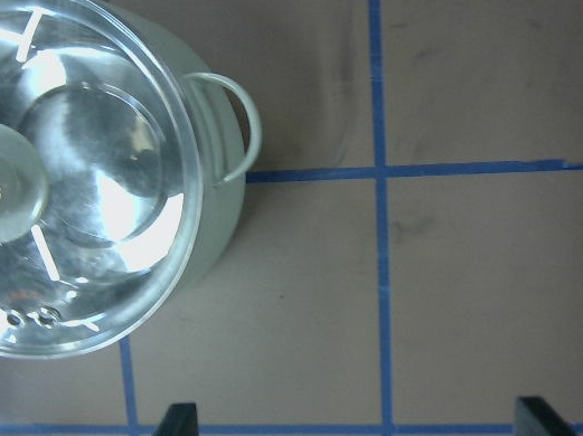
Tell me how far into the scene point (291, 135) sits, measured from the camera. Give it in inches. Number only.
17.8
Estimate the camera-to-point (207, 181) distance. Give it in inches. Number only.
13.6
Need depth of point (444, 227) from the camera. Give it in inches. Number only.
17.8
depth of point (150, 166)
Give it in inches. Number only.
13.6
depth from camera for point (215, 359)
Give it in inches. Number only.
19.4
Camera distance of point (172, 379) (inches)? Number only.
19.7
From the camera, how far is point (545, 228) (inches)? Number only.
17.4
